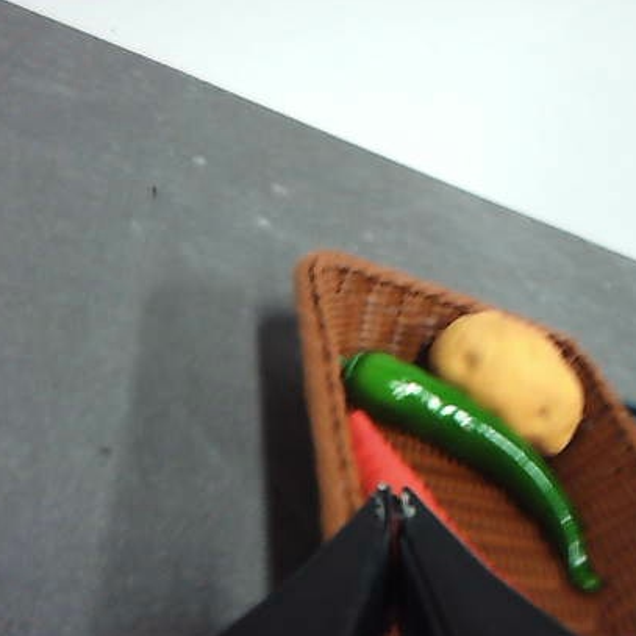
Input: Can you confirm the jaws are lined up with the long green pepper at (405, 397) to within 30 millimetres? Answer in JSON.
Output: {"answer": false}
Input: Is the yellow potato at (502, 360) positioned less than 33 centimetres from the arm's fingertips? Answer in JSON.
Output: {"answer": true}
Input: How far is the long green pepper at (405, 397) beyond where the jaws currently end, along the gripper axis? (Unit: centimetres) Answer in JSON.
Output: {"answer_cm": 22.6}
